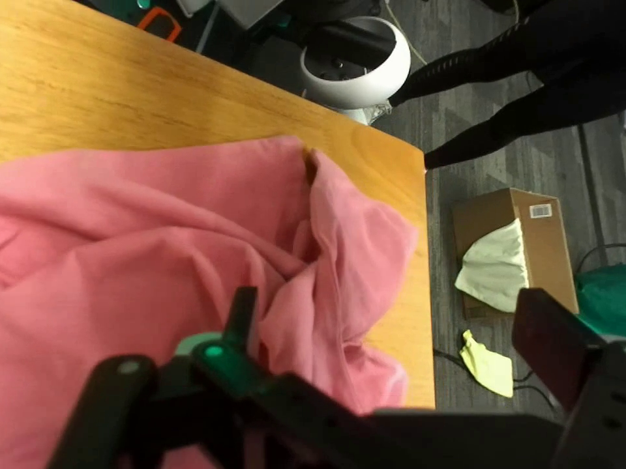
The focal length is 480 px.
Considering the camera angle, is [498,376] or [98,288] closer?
[98,288]

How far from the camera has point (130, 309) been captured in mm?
217

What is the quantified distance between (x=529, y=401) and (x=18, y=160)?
85.40 inches

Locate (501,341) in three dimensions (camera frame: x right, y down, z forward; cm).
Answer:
(75.5, 43.2, 194.7)

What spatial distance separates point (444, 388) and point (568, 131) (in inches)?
72.78

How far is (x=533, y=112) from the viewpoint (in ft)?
4.59

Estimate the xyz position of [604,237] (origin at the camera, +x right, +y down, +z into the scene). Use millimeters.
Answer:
(1644, 17, 2759)

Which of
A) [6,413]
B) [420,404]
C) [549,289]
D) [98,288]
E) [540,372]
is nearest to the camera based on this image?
[540,372]

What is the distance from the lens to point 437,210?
1.88 meters

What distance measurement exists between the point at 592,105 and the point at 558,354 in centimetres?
134.8

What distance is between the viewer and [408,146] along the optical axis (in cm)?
38.1

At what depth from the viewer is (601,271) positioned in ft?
6.86

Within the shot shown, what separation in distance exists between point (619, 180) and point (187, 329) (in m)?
3.50

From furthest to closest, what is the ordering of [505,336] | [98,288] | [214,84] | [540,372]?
1. [505,336]
2. [214,84]
3. [98,288]
4. [540,372]

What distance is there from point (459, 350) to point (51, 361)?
176.3 centimetres

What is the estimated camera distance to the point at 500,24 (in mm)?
2452

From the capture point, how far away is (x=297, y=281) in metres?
0.24

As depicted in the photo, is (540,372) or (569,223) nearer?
(540,372)

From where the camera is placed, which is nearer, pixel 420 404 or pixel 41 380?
pixel 41 380

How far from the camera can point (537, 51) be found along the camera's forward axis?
48.48 inches

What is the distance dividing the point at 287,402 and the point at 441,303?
177.6cm

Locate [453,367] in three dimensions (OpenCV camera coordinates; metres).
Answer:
(0.508, 0.482, 1.748)

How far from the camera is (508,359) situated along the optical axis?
194.5 cm
